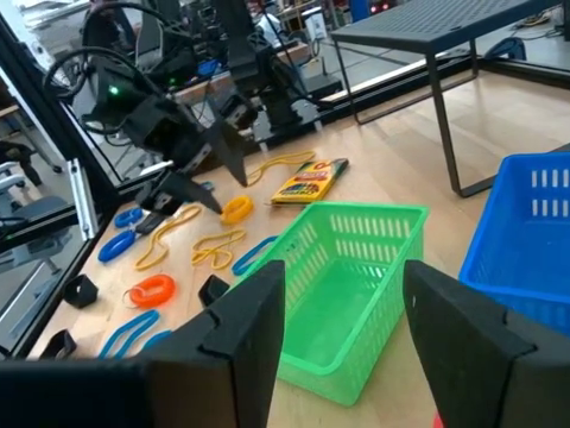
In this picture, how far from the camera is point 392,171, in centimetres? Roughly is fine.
47 cm
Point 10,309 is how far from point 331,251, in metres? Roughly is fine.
2.89 m
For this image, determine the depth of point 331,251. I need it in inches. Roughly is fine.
14 in
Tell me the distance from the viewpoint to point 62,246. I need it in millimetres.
774 mm
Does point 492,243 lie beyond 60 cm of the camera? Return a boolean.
False
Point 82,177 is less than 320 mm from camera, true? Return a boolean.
False
